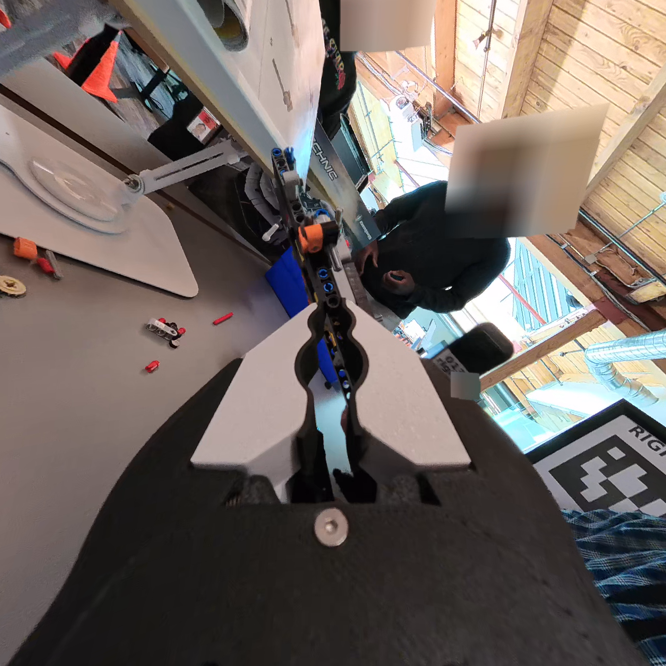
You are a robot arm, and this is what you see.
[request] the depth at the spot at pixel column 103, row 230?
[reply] About 249mm from the camera.
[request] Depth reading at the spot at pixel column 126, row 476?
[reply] 61mm or so.
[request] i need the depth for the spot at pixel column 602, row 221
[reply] Roughly 3237mm from the viewpoint.
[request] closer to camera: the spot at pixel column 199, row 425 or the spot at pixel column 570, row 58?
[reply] I'd say the spot at pixel column 199, row 425.
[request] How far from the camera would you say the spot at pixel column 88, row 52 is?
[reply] Somewhere near 1300mm.
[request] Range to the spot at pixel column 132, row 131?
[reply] Roughly 463mm.
